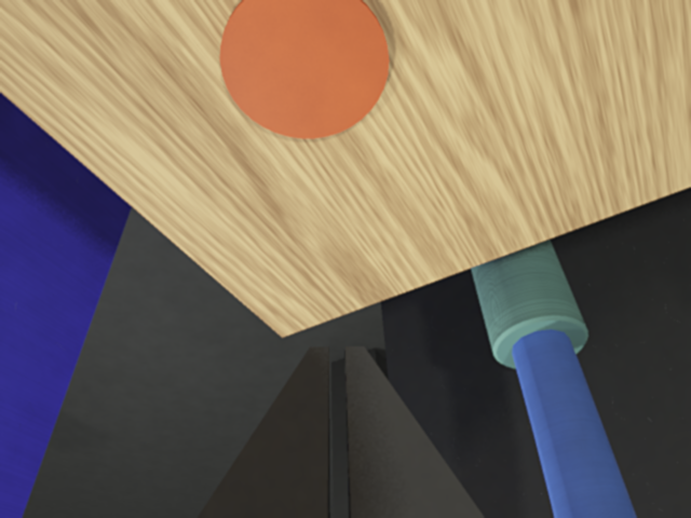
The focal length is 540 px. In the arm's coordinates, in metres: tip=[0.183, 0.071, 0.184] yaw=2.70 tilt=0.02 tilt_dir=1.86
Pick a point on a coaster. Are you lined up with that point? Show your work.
Coaster: pixel (305, 64)
Going straight down, the gripper lands: above the picture
Error right in the picture ≈ -0.014 m
Error up in the picture ≈ -0.055 m
Picture right, in the arm's axes = (cos(yaw), sin(yaw)) = (cos(2.70), sin(2.70)) = (-0.904, 0.427)
Picture up, in the arm's axes = (-sin(yaw), cos(yaw)) = (-0.427, -0.904)
Move = error right × picture right + error up × picture up = -0.014 × (-0.904, 0.427) + (-0.055) × (-0.427, -0.904) = (0.036, 0.044) m
Target = tip + move = (0.183, 0.071) + (0.036, 0.044) = (0.219, 0.115) m
Length of the move = √(0.036² + 0.044²) = 0.057 m
Lined up (within 0.02 m)? 0.057 ≥ 0.02, so no
